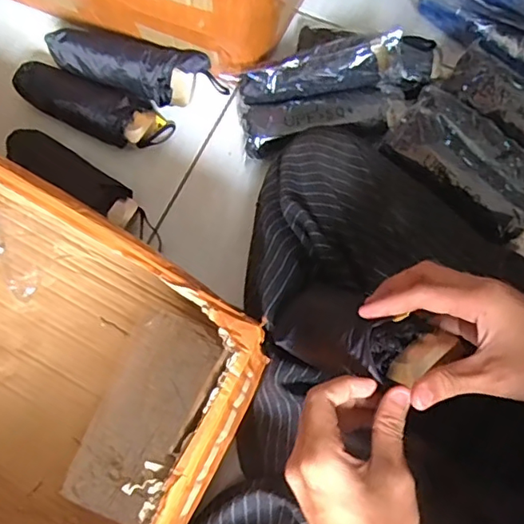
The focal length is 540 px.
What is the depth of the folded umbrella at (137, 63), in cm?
64.6
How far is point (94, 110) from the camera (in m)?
0.62
